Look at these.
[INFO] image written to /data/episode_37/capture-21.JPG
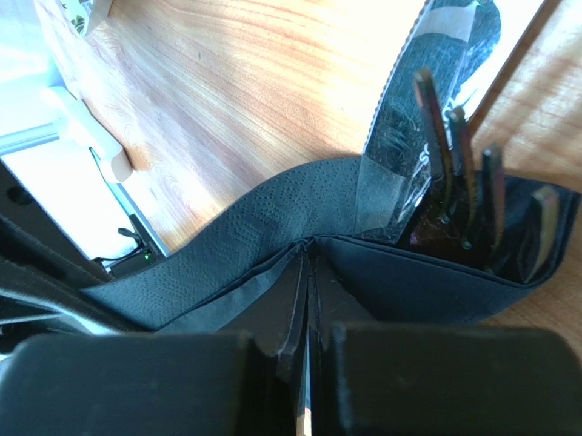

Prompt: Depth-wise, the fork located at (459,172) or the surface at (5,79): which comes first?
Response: The fork located at (459,172)

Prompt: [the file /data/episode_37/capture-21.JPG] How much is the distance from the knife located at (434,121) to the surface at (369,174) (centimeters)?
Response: 2.7 cm

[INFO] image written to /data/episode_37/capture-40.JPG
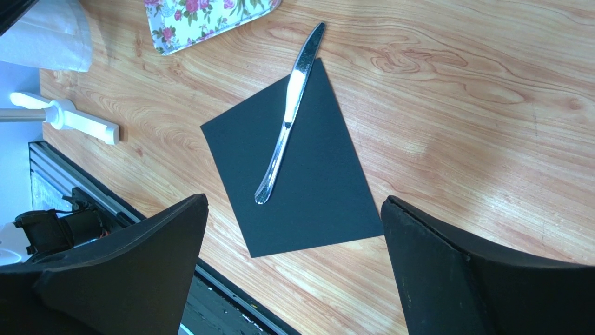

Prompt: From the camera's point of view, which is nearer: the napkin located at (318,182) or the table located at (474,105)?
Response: The table

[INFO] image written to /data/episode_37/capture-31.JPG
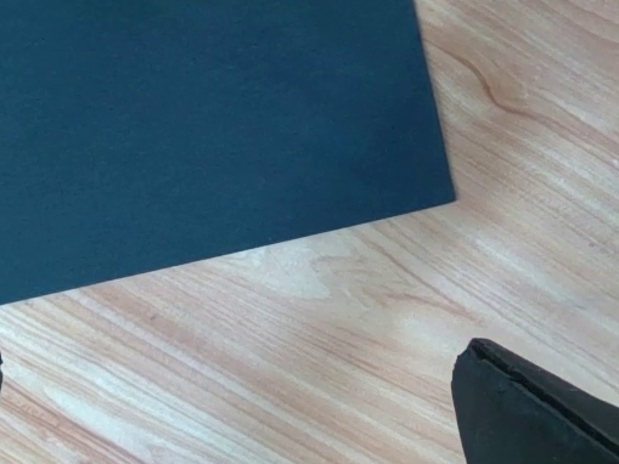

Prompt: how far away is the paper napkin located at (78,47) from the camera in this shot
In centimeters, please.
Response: 24.1 cm

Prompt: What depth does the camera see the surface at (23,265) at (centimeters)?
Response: 26.8 cm

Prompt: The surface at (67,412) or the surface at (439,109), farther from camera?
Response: The surface at (67,412)

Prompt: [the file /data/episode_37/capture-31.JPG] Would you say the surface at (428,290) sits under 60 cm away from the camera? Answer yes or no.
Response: Yes

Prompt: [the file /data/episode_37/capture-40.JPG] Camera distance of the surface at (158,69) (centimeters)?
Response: 44.4 cm

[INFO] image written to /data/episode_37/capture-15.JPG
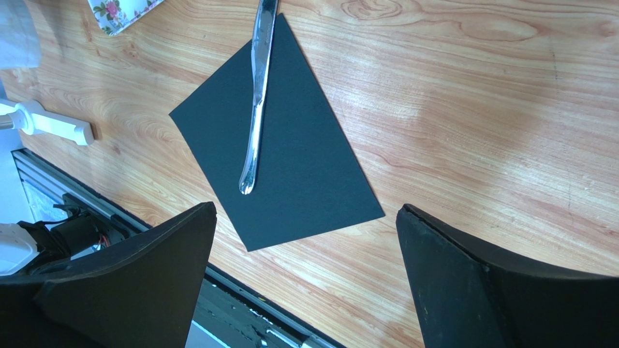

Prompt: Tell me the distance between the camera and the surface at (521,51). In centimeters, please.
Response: 19.3 cm

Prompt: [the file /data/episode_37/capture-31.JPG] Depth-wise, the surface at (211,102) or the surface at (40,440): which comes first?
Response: The surface at (211,102)

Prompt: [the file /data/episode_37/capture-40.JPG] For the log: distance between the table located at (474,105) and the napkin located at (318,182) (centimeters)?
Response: 17.1 cm

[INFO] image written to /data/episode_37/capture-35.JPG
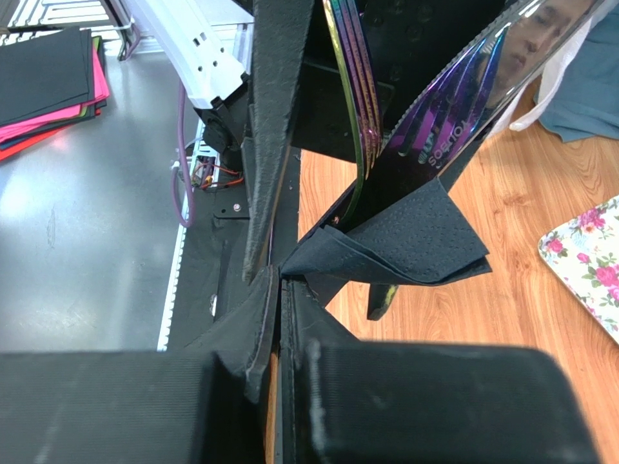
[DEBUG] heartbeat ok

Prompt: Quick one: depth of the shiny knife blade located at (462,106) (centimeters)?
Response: 13.7 cm

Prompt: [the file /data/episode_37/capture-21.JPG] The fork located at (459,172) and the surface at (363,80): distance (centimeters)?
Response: 3.1 cm

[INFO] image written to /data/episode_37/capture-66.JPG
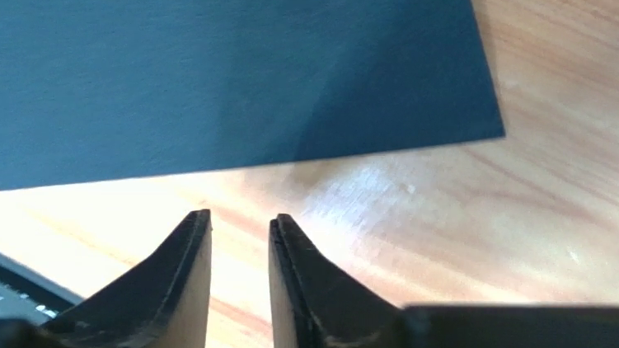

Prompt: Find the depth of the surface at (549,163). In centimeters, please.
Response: 12.2 cm

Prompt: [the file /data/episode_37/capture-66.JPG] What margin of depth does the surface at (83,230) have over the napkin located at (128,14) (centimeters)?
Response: 8.7 cm

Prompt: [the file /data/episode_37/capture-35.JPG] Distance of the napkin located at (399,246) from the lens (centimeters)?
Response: 13.2 cm

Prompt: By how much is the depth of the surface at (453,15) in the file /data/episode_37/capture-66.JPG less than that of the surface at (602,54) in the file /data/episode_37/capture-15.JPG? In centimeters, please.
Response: 7.1 cm

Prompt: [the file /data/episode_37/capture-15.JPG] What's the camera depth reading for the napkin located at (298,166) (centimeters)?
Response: 31.4 cm

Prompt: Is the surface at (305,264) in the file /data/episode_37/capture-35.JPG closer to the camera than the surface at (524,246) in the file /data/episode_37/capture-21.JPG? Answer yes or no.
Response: No

